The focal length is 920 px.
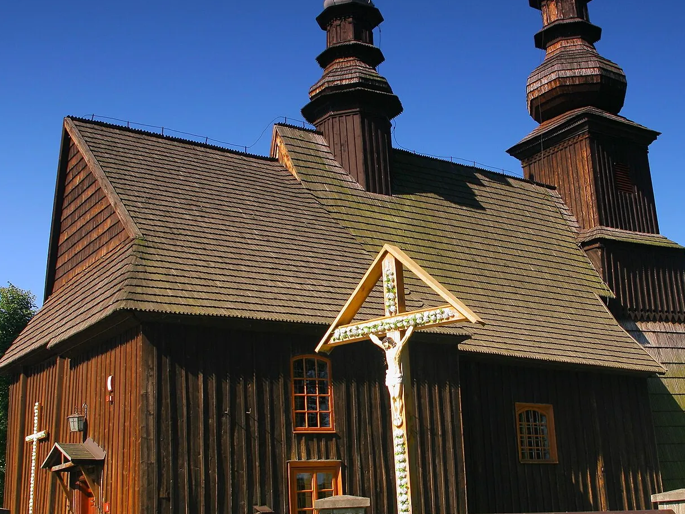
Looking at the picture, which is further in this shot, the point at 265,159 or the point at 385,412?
the point at 265,159

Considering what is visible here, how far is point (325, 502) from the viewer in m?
7.50

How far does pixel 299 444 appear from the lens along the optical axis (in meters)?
14.5

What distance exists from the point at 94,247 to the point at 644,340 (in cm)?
1292

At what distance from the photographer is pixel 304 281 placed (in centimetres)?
1588

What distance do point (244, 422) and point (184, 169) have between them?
5717mm

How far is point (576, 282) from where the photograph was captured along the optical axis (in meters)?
21.3

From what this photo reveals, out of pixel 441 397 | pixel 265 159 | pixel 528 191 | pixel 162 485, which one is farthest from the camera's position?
pixel 528 191

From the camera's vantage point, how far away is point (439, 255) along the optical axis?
63.3 ft

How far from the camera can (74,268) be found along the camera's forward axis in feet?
56.9

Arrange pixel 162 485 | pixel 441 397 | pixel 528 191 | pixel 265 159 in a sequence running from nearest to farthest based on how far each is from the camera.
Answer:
pixel 162 485 → pixel 441 397 → pixel 265 159 → pixel 528 191

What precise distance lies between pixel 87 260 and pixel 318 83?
7.32m

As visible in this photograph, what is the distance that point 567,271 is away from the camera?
70.7 feet

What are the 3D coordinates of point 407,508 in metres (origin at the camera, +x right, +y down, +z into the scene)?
(0.63, 2.46, 8.99)

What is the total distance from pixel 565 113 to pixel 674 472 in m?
10.0

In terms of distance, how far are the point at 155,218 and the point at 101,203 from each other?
137 cm

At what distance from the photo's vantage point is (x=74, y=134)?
1751 centimetres

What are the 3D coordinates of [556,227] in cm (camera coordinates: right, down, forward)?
(542, -75, 2306)

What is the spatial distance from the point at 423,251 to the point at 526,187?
6.11 meters

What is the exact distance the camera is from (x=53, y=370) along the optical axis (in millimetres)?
17153

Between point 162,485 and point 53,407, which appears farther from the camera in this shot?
point 53,407

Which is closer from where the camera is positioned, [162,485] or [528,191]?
[162,485]

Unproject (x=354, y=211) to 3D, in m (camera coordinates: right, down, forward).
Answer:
(0.26, -0.95, 19.12)
